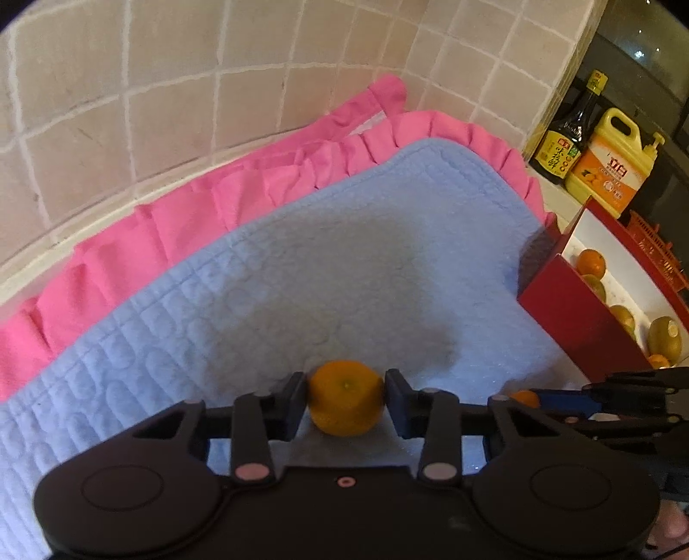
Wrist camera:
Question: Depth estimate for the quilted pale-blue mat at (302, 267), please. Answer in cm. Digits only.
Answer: 21.8

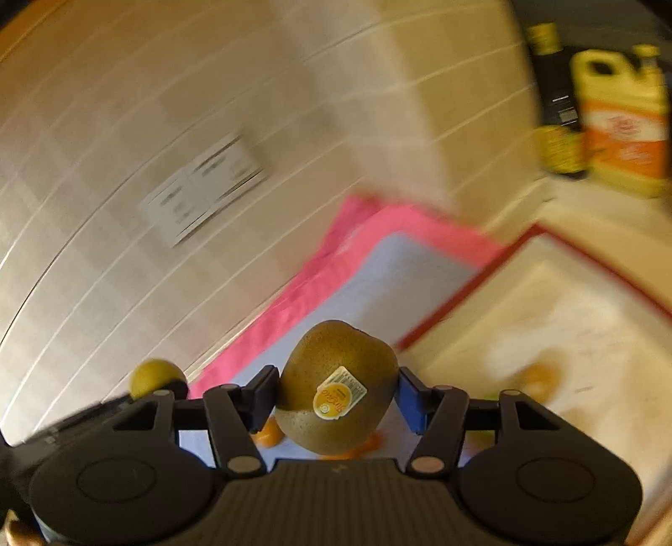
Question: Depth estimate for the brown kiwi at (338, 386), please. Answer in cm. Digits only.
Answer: 11.6

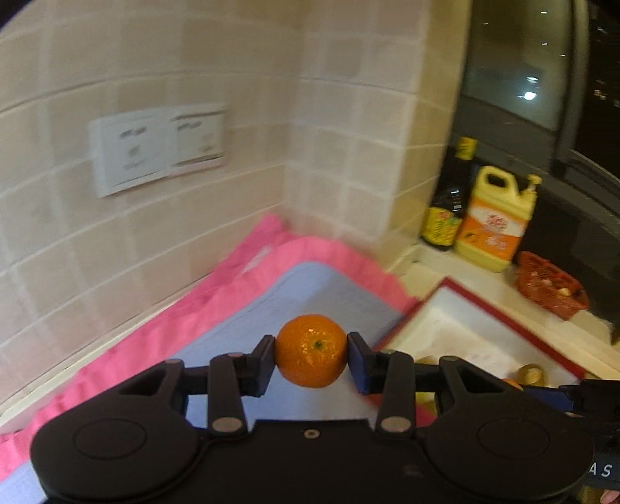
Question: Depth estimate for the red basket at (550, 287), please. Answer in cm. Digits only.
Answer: 45.7

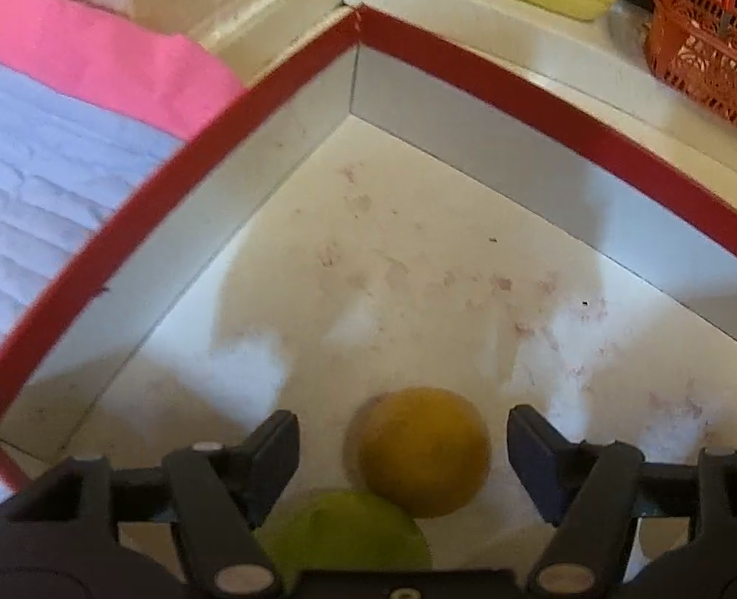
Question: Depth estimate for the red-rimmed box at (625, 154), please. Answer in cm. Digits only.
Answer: 19.8

